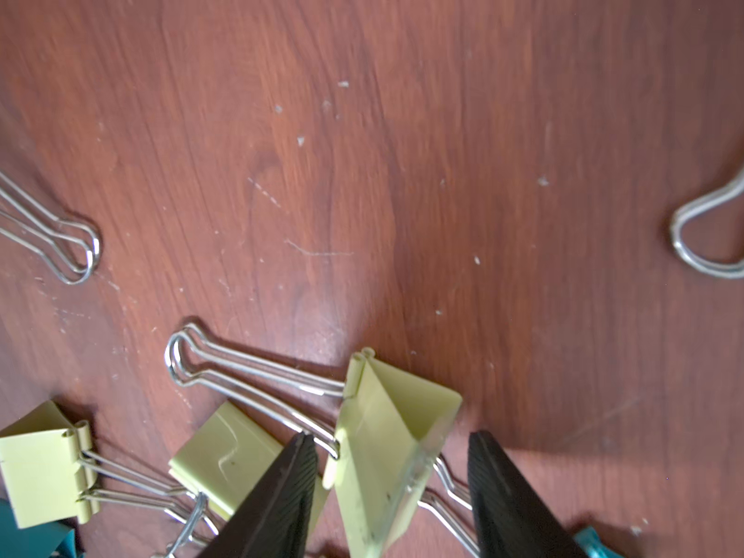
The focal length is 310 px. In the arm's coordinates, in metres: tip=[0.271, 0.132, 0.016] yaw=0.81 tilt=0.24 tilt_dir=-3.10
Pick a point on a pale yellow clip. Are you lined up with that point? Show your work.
Pale yellow clip: pixel (396, 405)
Going straight down, the gripper lands at: (396, 453)
Offset right in the picture ≈ 0.001 m
Offset up in the picture ≈ 0.023 m
Picture right, in the arm's axes = (cos(yaw), sin(yaw)) = (cos(0.81), sin(0.81)) = (0.689, 0.724)
Picture up, in the arm's axes = (-sin(yaw), cos(yaw)) = (-0.724, 0.689)
Move = offset right × picture right + offset up × picture up = 0.001 × (0.689, 0.724) + 0.023 × (-0.724, 0.689) = (-0.016, 0.017) m
Goal = tip + move = (0.271, 0.132) + (-0.016, 0.017) = (0.255, 0.149) m
Distance to move = √((-0.016)² + 0.017²) = 0.023 m
Lined up (within 0.02 m)? 0.023 ≥ 0.02, so no
